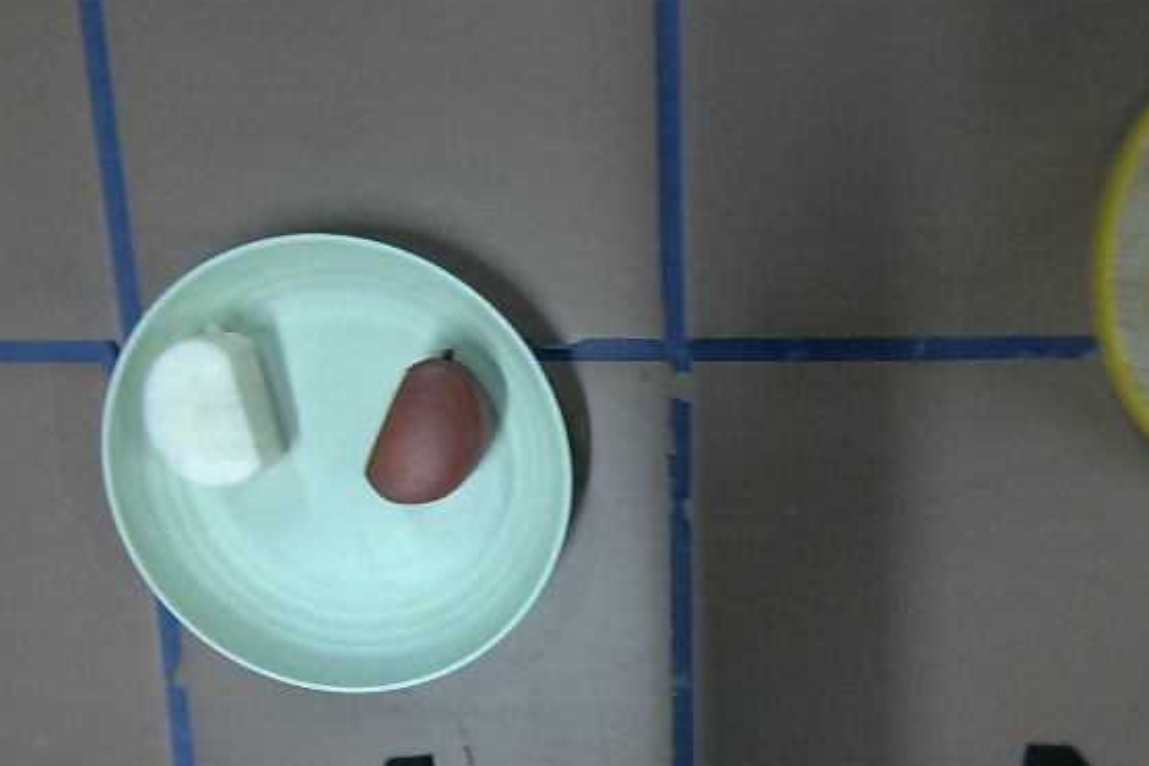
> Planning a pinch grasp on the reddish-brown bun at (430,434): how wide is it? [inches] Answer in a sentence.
The breadth of the reddish-brown bun at (430,434) is about 1.8 inches.
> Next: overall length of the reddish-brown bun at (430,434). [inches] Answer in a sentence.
The actual length of the reddish-brown bun at (430,434) is close to 2.5 inches.
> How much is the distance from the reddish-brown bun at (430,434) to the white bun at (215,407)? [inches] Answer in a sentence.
A straight line from the reddish-brown bun at (430,434) to the white bun at (215,407) would be 3.7 inches long.
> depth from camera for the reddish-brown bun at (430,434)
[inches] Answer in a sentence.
The distance from the camera to the reddish-brown bun at (430,434) is 15.6 inches.
